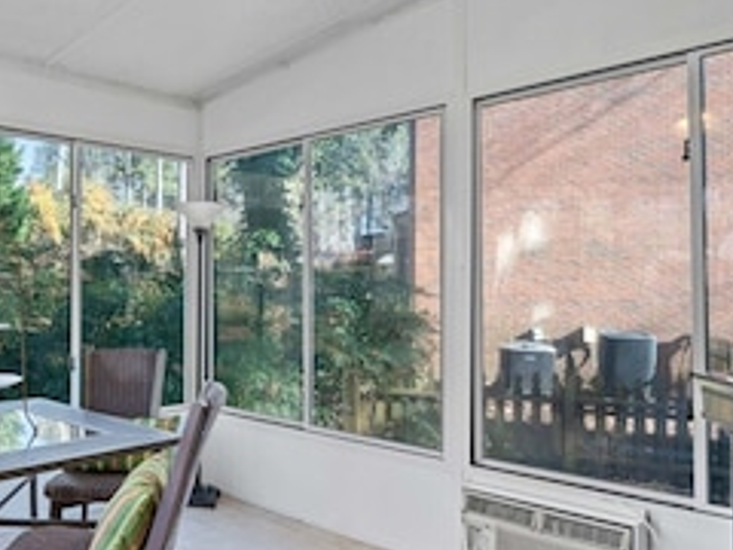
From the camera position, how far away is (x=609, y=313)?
11.0 feet

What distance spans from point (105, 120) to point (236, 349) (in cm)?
173

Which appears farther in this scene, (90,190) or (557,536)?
(90,190)

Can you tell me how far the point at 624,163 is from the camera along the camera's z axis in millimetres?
3304

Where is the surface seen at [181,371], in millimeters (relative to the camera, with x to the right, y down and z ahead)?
(-1332, 672, 4774)

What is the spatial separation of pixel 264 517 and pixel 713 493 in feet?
7.54

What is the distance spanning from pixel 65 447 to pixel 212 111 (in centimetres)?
303

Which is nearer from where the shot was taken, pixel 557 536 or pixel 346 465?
pixel 557 536

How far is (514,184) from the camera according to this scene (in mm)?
3549

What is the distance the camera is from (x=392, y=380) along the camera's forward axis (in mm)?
3951

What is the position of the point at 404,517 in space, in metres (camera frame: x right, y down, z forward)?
(0.13, 1.24, 3.79)

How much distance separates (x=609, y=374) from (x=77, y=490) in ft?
7.57

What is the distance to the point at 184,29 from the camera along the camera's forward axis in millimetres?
3663

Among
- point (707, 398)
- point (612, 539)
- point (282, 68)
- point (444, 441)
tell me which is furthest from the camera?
point (282, 68)

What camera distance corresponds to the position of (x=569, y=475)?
3376mm

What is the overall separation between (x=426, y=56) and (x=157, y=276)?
7.19 ft

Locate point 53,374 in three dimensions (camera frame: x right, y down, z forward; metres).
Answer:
(-1.92, 0.60, 3.96)

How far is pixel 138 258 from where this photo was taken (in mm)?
4492

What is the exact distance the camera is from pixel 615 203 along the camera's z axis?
3326 mm

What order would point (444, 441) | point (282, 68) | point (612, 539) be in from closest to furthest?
point (612, 539), point (444, 441), point (282, 68)

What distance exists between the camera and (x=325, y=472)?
4.11 metres

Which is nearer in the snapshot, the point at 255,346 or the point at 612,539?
the point at 612,539

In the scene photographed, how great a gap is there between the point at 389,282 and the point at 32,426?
204 centimetres
